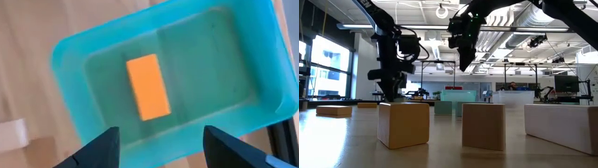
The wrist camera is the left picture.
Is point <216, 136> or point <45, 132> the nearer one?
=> Closer: point <216, 136>
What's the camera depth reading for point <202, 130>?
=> Approximately 242 mm.
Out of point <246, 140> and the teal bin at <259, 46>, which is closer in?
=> The teal bin at <259, 46>, it seems.
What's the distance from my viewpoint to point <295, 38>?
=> 1122 mm, roughly.
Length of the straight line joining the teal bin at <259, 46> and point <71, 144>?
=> It's about 222 mm.
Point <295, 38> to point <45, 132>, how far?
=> About 1223 mm, straight-line.
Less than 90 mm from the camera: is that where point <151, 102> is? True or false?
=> false
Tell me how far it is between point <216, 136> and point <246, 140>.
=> Somewhere around 193 mm.
